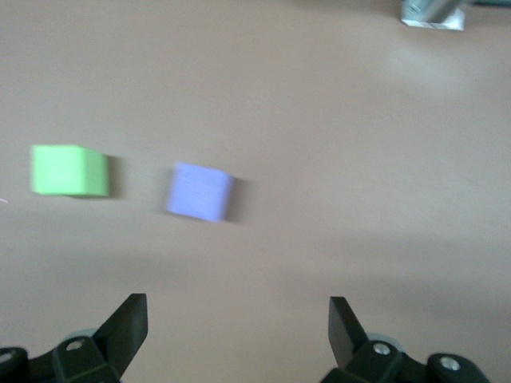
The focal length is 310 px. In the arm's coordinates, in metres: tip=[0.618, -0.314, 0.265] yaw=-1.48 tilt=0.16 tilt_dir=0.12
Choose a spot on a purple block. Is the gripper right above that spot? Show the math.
Purple block: pixel (200, 191)
Where the gripper would land: (252, 253)
Error right in the picture ≈ -0.062 m
Error up in the picture ≈ 0.082 m
Picture right, in the arm's axes = (cos(yaw), sin(yaw)) = (cos(-1.48), sin(-1.48)) = (0.091, -0.996)
Picture up, in the arm's axes = (-sin(yaw), cos(yaw)) = (0.996, 0.091)
Move = error right × picture right + error up × picture up = -0.062 × (0.091, -0.996) + 0.082 × (0.996, 0.091) = (0.076, 0.069) m
Goal = tip + move = (0.618, -0.314) + (0.076, 0.069) = (0.694, -0.245) m
Distance to move = √(0.076² + 0.069²) = 0.103 m
Lined up (within 0.02 m)? 0.103 ≥ 0.02, so no
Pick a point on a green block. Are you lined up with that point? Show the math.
Green block: pixel (69, 170)
Where the gripper would land: (252, 253)
Error right in the picture ≈ -0.223 m
Error up in the picture ≈ 0.111 m
Picture right, in the arm's axes = (cos(yaw), sin(yaw)) = (cos(-1.48), sin(-1.48)) = (0.091, -0.996)
Picture up, in the arm's axes = (-sin(yaw), cos(yaw)) = (0.996, 0.091)
Move = error right × picture right + error up × picture up = -0.223 × (0.091, -0.996) + 0.111 × (0.996, 0.091) = (0.090, 0.232) m
Goal = tip + move = (0.618, -0.314) + (0.090, 0.232) = (0.708, -0.082) m
Distance to move = √(0.090² + 0.232²) = 0.249 m
Lined up (within 0.02 m)? 0.249 ≥ 0.02, so no
